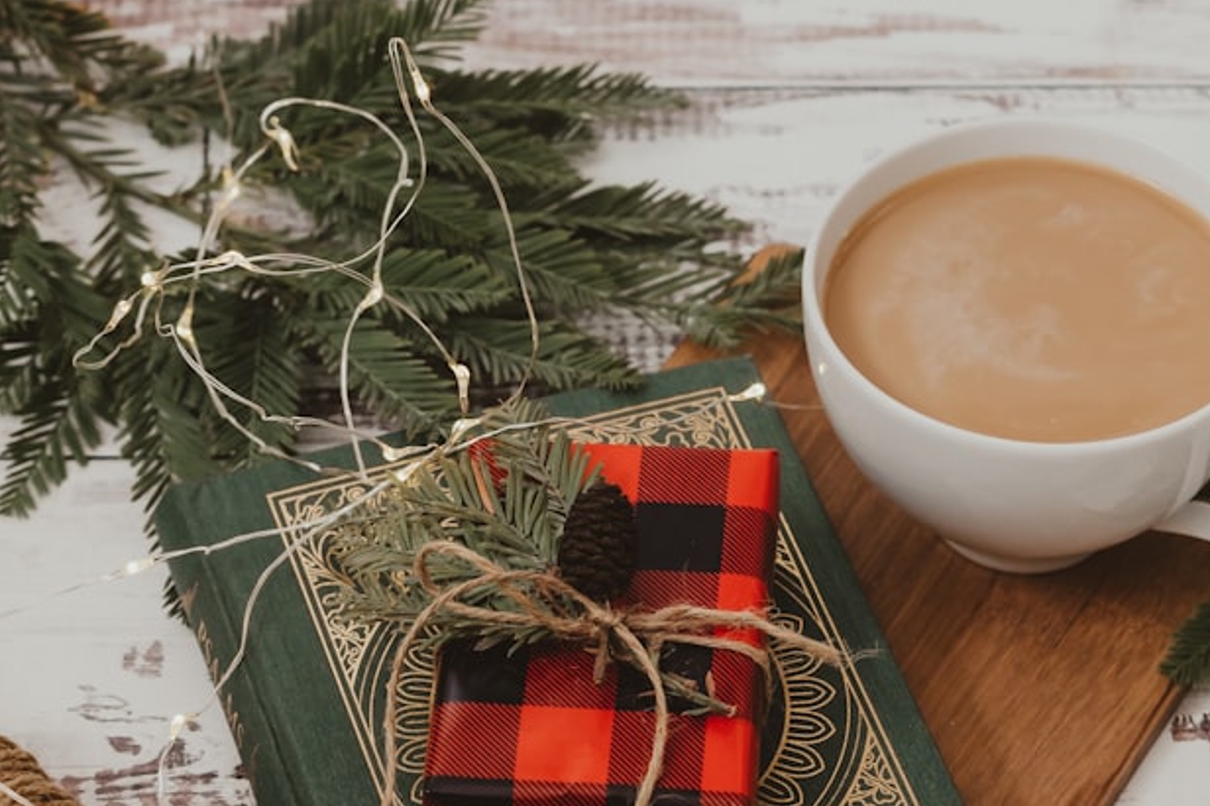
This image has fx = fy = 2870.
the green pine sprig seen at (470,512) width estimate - 6 cm
